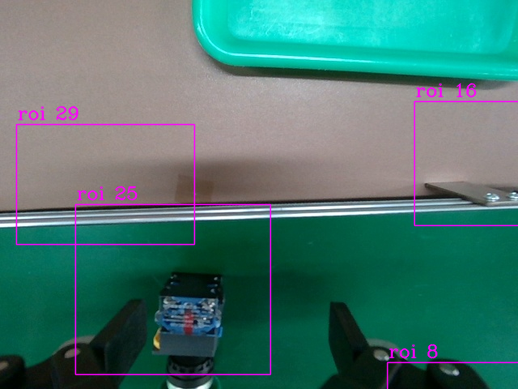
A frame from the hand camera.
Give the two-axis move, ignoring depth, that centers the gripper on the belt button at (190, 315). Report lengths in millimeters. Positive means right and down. [-29, 9]
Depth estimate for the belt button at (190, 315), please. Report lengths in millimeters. 176
